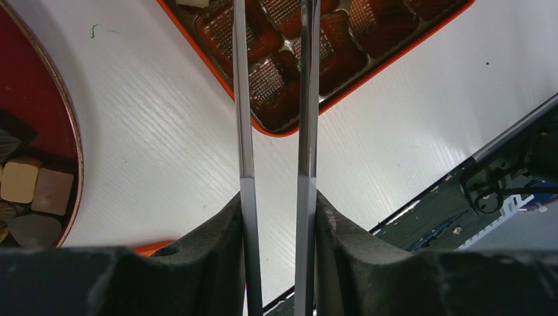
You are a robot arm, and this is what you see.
Between the spot at pixel (381,196) and the spot at pixel (333,268), the greater distance from the camera belongs to the spot at pixel (381,196).
Between the spot at pixel (233,116) and the spot at pixel (470,121), the greater distance from the camera belongs to the spot at pixel (470,121).
Between the spot at pixel (44,241) and the spot at pixel (451,213), the greater distance from the camera belongs to the spot at pixel (451,213).
Along the camera's viewing axis, the spot at pixel (72,196) is 211 millimeters out.
